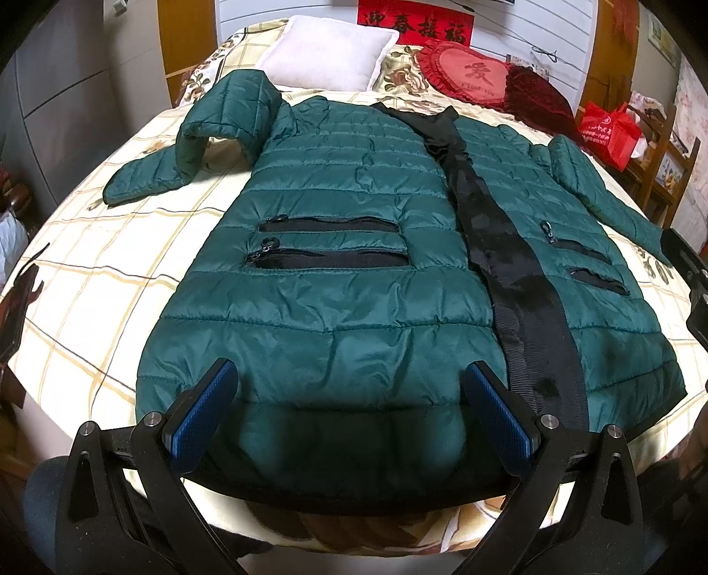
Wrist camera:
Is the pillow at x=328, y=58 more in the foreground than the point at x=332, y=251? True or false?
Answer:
false
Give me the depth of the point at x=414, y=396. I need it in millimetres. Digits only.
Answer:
114
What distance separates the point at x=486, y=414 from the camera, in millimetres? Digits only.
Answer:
84
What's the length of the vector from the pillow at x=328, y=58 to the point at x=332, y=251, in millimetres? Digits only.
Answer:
787
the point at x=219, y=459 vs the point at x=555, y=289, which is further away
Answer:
point at x=555, y=289
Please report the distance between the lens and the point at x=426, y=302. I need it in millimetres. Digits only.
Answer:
142
